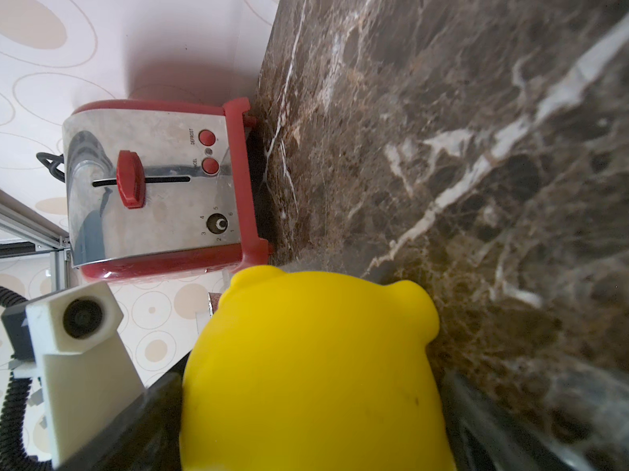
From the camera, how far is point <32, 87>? ~307 millimeters.
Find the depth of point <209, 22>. ~282 millimeters.
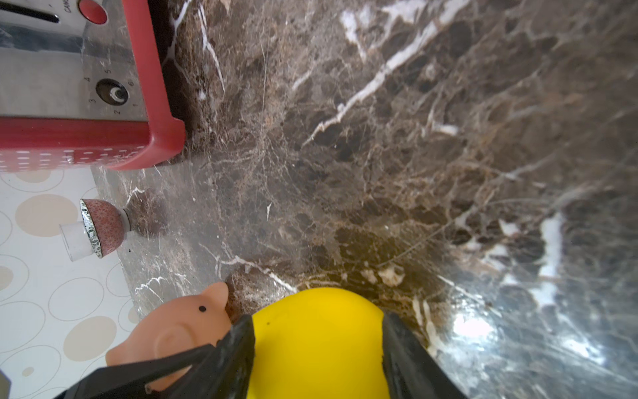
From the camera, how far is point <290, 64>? ~149 millimeters.
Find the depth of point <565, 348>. ~96 millimeters.
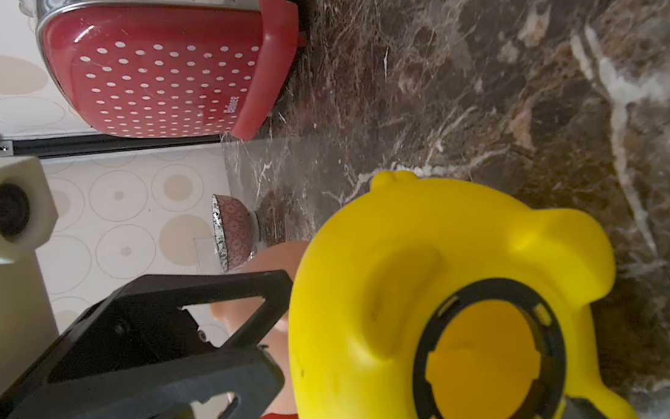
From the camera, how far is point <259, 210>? ~650 millimeters.
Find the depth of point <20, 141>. ~853 millimeters.
